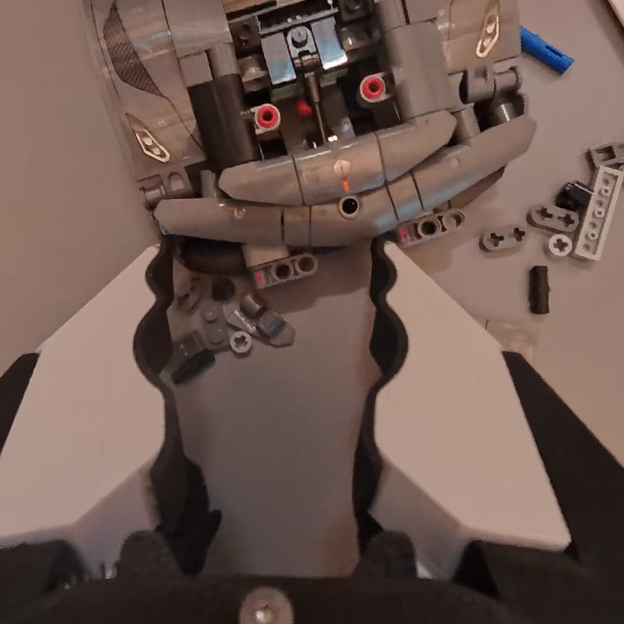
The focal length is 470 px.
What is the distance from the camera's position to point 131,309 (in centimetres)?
9.8

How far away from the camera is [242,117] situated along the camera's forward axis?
0.130 metres

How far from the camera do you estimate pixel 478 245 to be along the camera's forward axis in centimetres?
17.0

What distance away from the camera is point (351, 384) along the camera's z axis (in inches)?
6.53

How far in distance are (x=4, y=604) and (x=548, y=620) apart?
0.201ft

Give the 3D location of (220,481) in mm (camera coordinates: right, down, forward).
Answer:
(-32, 58, 163)

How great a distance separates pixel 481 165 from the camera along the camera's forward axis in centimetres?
14.2

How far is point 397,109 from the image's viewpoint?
0.135m

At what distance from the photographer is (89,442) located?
0.071 metres

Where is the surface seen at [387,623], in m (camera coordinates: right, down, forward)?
(0.007, 0.032, 0.051)

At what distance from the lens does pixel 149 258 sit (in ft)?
0.377

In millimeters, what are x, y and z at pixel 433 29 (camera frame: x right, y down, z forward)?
(33, -78, 130)

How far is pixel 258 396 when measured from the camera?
166 mm
